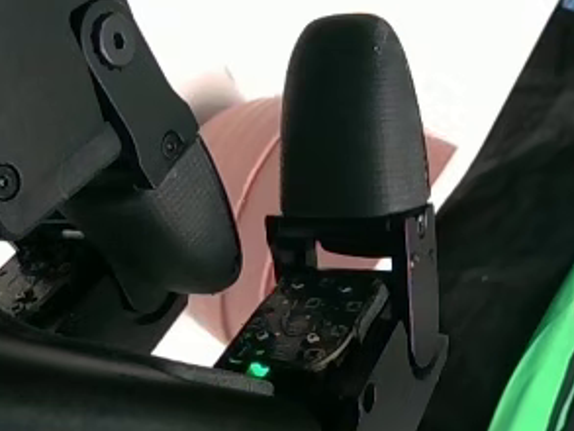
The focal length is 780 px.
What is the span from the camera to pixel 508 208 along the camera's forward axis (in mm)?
908

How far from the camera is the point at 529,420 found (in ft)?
3.061

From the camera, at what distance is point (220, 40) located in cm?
34.4

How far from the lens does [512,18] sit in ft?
2.237

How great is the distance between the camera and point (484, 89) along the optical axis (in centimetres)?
68.0

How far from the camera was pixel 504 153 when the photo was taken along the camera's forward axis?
925mm

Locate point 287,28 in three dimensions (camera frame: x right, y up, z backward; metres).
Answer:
(0.001, 0.092, -0.386)

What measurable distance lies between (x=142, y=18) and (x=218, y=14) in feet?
0.156

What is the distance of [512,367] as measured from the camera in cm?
90.2

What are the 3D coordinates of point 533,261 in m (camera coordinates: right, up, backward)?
(0.289, -0.054, -0.886)

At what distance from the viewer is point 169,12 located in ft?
1.022

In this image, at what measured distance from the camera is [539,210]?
90.5 centimetres

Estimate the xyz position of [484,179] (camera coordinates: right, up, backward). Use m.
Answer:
(0.238, 0.043, -0.916)
